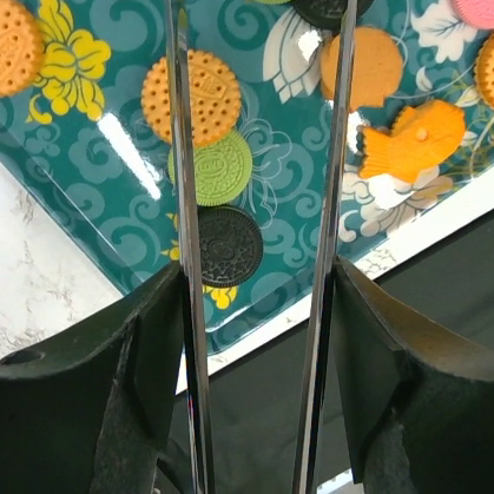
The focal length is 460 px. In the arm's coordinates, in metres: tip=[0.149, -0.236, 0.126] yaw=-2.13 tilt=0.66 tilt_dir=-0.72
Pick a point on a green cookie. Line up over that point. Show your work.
Green cookie: pixel (222, 163)
Going straight down, the gripper lands at: (235, 203)
Gap right in the image ≈ -0.006 m
Gap up in the image ≈ 0.023 m
Image right, in the arm's axes = (cos(yaw), sin(yaw)) = (cos(-2.13), sin(-2.13)) = (-0.531, -0.848)
Image up, in the arm's axes = (-sin(yaw), cos(yaw)) = (0.848, -0.531)
Move = gap right * image right + gap up * image up = -0.006 * (-0.531, -0.848) + 0.023 * (0.848, -0.531) = (0.023, -0.007) m
Goal = tip + move = (0.149, -0.236) + (0.023, -0.007) = (0.172, -0.243) m
Distance to move = sqrt(0.023^2 + (-0.007)^2) = 0.024 m
Already lined up (within 0.02 m)? 0.024 >= 0.02, so no
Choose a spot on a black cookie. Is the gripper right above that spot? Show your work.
Black cookie: pixel (229, 234)
Going straight down, the gripper lands at: (235, 203)
Gap right in the image ≈ -0.003 m
Gap up in the image ≈ -0.015 m
Image right, in the arm's axes = (cos(yaw), sin(yaw)) = (cos(-2.13), sin(-2.13)) = (-0.531, -0.848)
Image up, in the arm's axes = (-sin(yaw), cos(yaw)) = (0.848, -0.531)
Move = gap right * image right + gap up * image up = -0.003 * (-0.531, -0.848) + (-0.015) * (0.848, -0.531) = (-0.011, 0.011) m
Goal = tip + move = (0.149, -0.236) + (-0.011, 0.011) = (0.138, -0.225) m
Distance to move = sqrt((-0.011)^2 + 0.011^2) = 0.016 m
Lined up (within 0.02 m)? 0.016 < 0.02, so yes
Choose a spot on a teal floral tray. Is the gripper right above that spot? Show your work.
Teal floral tray: pixel (72, 137)
Going straight down, the gripper lands at: (235, 203)
Gap right in the image ≈ -0.083 m
Gap up in the image ≈ 0.037 m
Image right, in the arm's axes = (cos(yaw), sin(yaw)) = (cos(-2.13), sin(-2.13)) = (-0.531, -0.848)
Image up, in the arm's axes = (-sin(yaw), cos(yaw)) = (0.848, -0.531)
Move = gap right * image right + gap up * image up = -0.083 * (-0.531, -0.848) + 0.037 * (0.848, -0.531) = (0.075, 0.051) m
Goal = tip + move = (0.149, -0.236) + (0.075, 0.051) = (0.224, -0.185) m
Distance to move = sqrt(0.075^2 + 0.051^2) = 0.091 m
Lined up (within 0.02 m)? 0.091 >= 0.02, so no
